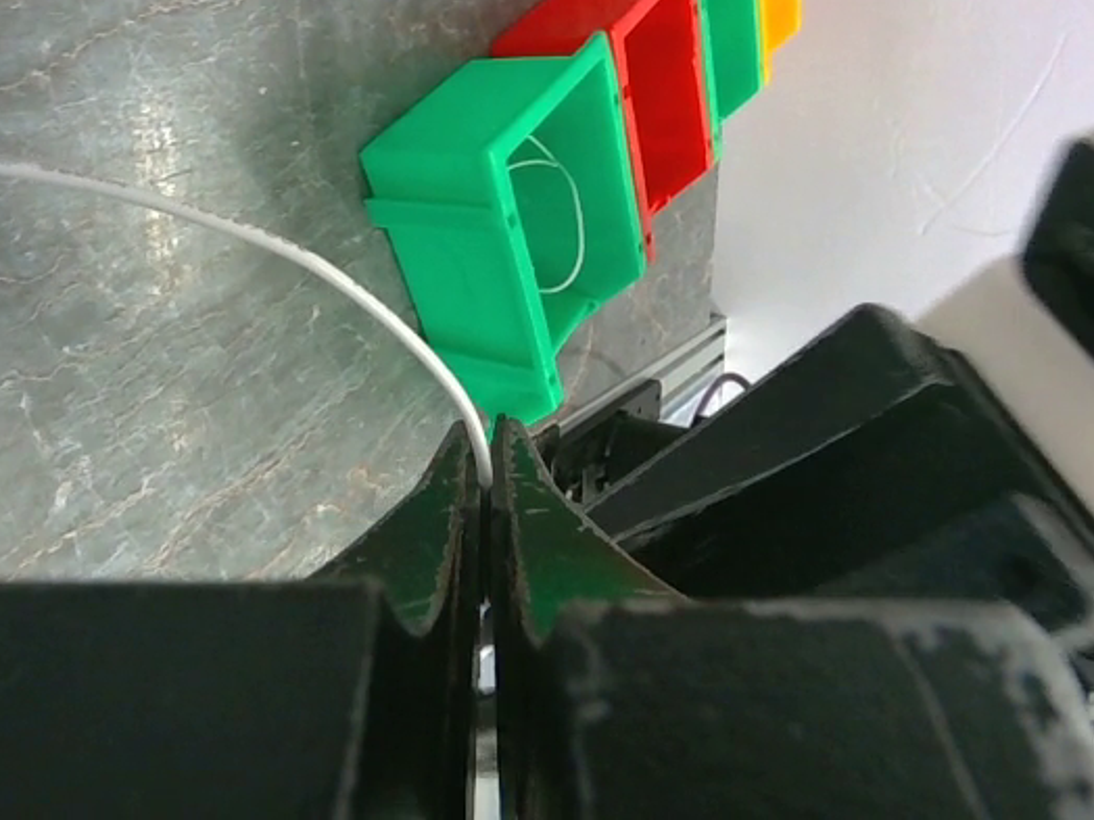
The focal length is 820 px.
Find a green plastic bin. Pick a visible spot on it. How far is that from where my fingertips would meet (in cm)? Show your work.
Where the fingertips would meet: pixel (484, 428), depth ≈ 14.9 cm
Green plastic bin: pixel (481, 230), depth ≈ 34.6 cm
Forward = object depth - fingertip depth = 34.6 - 14.9 = 19.7 cm
Right of the fingertips ≈ -0.4 cm
Down from the fingertips ≈ -5.8 cm
Distance = √(forward² + right² + down²) = √(19.7² + (-0.4)² + (-5.8)²) = 20.5 cm
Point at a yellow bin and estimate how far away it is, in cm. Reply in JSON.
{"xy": [783, 17], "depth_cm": 69.0}
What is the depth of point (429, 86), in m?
0.407
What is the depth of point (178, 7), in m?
0.283
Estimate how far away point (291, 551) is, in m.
0.367
